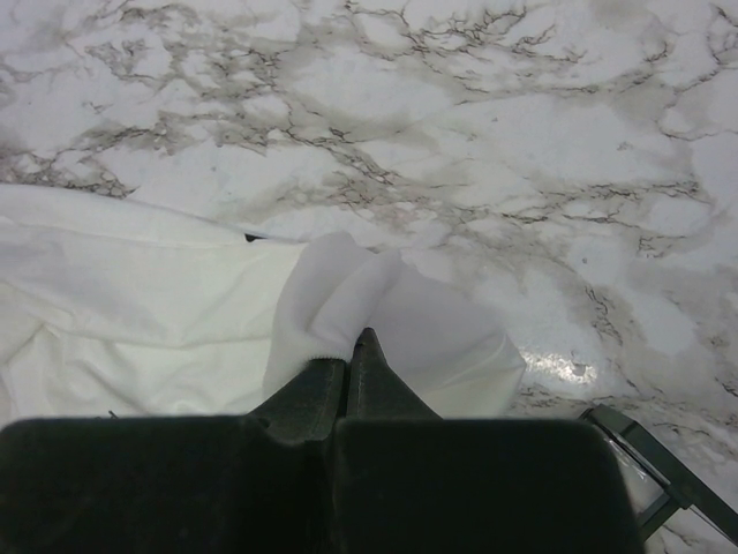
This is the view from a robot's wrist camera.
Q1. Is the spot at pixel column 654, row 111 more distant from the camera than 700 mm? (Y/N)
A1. N

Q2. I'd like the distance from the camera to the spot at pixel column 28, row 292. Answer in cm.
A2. Around 35.7 cm

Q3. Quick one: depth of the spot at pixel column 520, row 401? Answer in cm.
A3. Around 29.5 cm

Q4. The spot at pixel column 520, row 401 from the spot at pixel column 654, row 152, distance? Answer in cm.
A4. Around 19.1 cm

